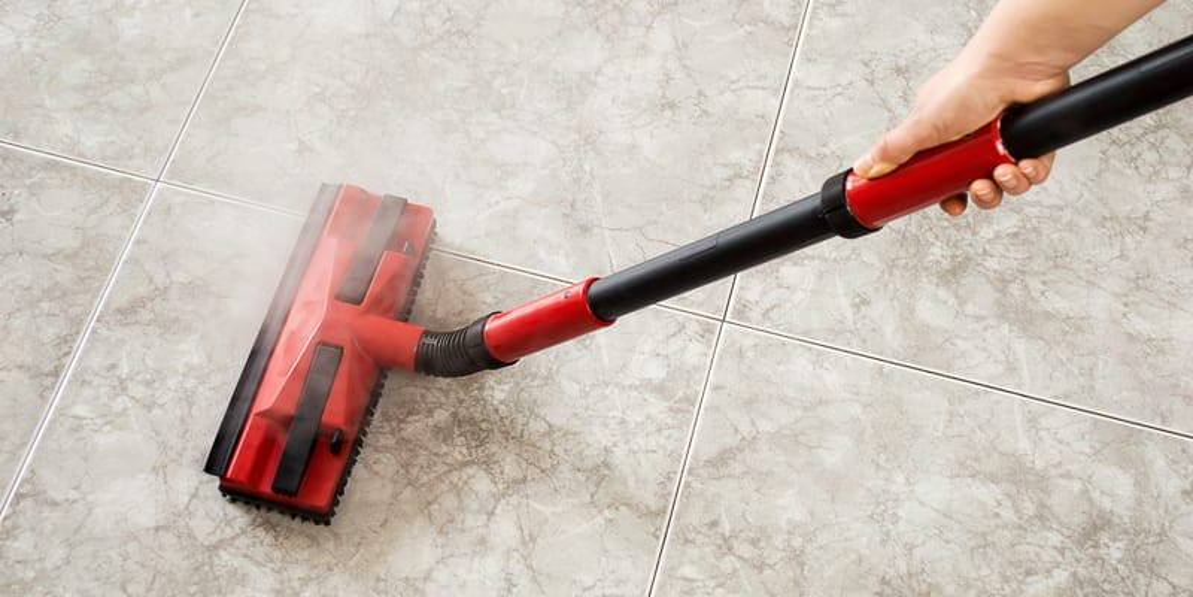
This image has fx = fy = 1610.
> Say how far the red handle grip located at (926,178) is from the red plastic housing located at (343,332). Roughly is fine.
519 millimetres.
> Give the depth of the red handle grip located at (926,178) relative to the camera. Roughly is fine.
1045 millimetres.
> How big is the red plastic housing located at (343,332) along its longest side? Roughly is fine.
272 millimetres.
